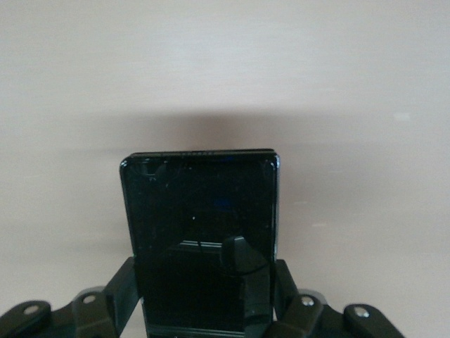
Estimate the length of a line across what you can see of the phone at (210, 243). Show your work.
True size ≈ 7.1 cm
Edges: (132, 243), (275, 243)
Apparent size = 275 - 132 = 143 px
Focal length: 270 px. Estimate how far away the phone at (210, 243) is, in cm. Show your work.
Depth = focal length * true size / apparent size = 270 * 7.1 / 143 = 13.4 cm
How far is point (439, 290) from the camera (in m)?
0.224
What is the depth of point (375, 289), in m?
0.223
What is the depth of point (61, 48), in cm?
17.6
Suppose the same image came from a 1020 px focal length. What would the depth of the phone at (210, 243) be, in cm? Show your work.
Depth = focal length * true size / apparent size = 1020 * 7.1 / 143 = 50.6 cm
